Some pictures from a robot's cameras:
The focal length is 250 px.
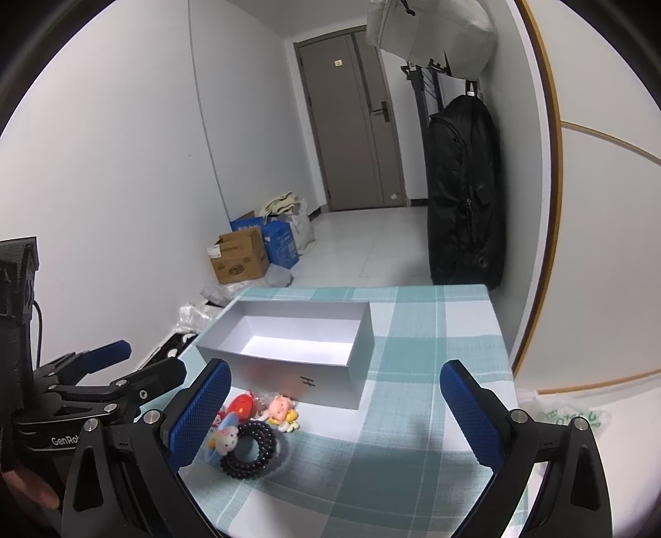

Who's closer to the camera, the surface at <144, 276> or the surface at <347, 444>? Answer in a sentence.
That would be the surface at <347, 444>.
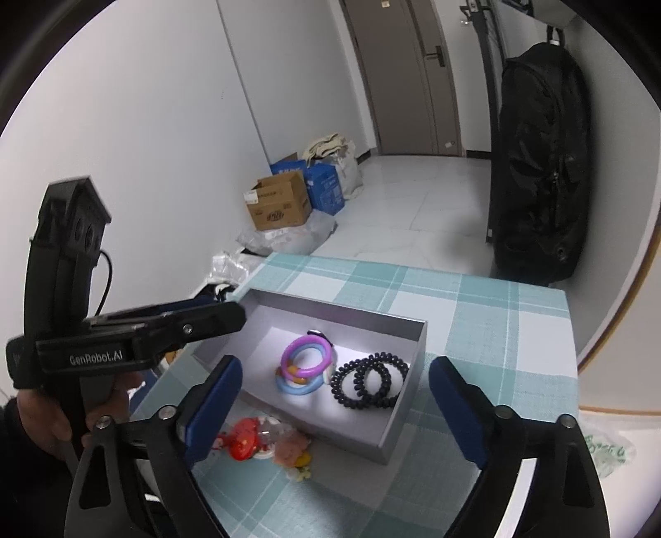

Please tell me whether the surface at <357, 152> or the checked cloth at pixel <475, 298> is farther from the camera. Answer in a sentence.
The surface at <357, 152> is farther.
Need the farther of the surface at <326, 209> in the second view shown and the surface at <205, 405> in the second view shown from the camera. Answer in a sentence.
The surface at <326, 209> in the second view shown is the more distant one.
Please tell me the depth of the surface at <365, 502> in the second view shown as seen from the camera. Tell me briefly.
Estimated at 0.134 metres.
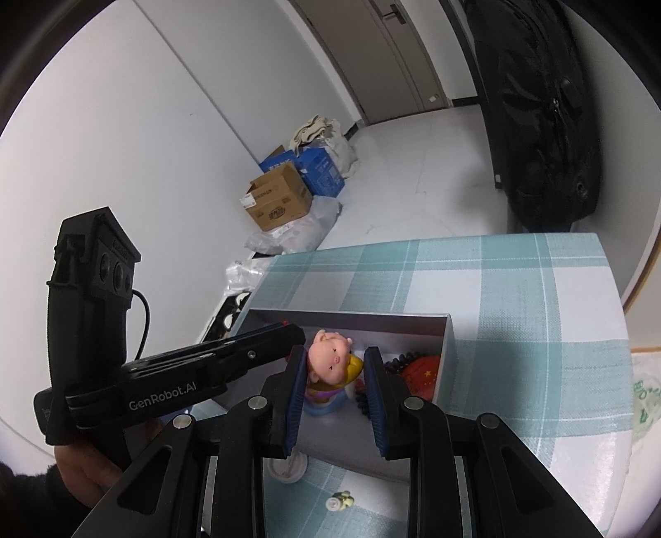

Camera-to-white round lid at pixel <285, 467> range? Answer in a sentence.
It's roughly 0.176 metres from the lens.
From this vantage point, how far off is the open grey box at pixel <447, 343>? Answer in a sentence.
I'd estimate 0.131 metres.
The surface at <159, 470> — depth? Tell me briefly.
About 0.045 metres from the camera.
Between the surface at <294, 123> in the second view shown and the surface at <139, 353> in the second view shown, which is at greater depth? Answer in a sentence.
The surface at <294, 123> in the second view shown sits farther back.
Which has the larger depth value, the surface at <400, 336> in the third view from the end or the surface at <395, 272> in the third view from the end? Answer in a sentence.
My answer is the surface at <395, 272> in the third view from the end.
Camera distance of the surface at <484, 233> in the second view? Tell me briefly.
Roughly 1.042 metres from the viewpoint.
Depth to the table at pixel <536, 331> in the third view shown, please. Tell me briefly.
Around 0.152 metres.
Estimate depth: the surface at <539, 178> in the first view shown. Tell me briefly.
Somewhere near 0.247 metres.
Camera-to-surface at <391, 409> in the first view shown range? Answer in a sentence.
The camera is 0.217 metres from the surface at <391, 409> in the first view shown.
